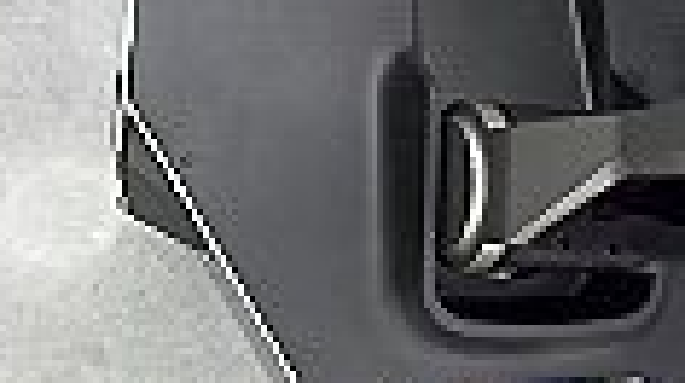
### Depth order question: does pixel (670, 89) come after pixel (84, 252) going away from the camera? Yes or no?
no

### How much more distant from the viewpoint is pixel (101, 304) than pixel (560, 368)? Answer in mm. Just the number.
251

### Camera-to-pixel (565, 380) range? Answer in mm. Just the number.
438

### Guess how far pixel (403, 200) is from the lens. Answer in mm. Just the number.
407

### Is pixel (600, 43) less than 310 mm from the camera? Yes or no?
no

